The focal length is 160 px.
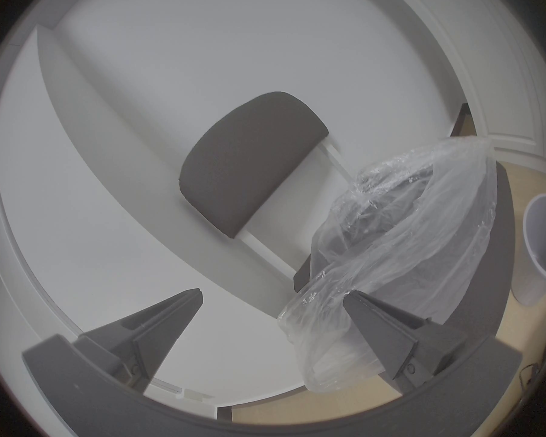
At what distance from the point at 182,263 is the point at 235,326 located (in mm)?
158

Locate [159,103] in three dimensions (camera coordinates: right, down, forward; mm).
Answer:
(-342, -344, 332)

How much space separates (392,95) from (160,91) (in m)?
0.838

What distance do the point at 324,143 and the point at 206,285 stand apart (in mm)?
438

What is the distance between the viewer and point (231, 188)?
0.307 metres

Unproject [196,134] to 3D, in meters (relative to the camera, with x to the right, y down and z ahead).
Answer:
(-0.220, -0.239, 0.384)

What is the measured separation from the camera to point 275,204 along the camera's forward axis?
47.3 centimetres

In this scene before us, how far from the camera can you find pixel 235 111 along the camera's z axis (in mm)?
311

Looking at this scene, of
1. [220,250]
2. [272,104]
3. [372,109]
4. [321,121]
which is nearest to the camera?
[220,250]

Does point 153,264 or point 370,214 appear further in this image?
point 370,214

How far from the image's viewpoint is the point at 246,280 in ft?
0.917

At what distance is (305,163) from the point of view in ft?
1.476

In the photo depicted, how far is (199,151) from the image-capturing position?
292 mm

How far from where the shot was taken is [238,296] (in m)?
0.229

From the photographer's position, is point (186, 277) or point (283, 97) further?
point (283, 97)

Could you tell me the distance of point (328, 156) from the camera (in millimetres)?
428

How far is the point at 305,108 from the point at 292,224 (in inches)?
13.61

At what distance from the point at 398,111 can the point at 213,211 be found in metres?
0.774

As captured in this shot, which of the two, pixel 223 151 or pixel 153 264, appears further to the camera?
pixel 223 151

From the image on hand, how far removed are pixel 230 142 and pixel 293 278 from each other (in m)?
0.348

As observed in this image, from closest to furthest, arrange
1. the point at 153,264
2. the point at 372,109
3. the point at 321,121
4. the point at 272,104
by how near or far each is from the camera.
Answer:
the point at 153,264 → the point at 272,104 → the point at 321,121 → the point at 372,109

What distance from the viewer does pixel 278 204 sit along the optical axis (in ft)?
1.557

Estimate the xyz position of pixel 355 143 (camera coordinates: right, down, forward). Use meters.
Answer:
(0.283, -0.255, 0.463)
